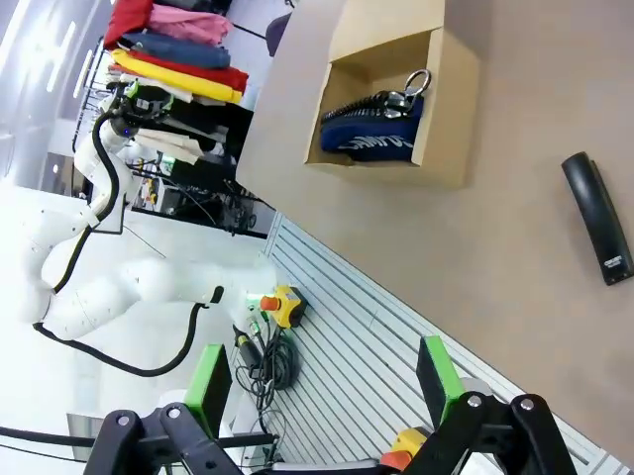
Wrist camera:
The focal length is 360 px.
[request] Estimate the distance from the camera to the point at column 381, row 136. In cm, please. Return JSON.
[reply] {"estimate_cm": 42.6}
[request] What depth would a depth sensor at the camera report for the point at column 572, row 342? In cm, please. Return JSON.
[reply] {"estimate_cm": 26.9}
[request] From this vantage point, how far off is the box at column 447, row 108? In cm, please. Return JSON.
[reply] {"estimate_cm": 36.9}
